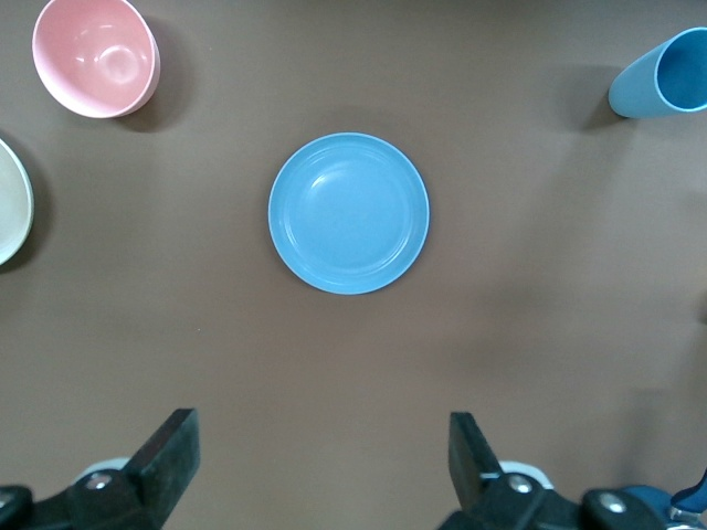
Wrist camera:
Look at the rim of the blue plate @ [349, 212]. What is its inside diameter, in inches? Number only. 7.3
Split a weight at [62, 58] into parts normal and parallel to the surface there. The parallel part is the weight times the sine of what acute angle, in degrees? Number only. 48
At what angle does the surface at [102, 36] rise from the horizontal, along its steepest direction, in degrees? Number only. 15
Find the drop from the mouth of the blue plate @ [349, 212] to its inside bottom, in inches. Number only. 0.5
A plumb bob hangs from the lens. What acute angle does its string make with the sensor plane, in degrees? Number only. 81
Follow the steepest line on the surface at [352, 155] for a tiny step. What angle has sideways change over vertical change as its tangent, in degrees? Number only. 78
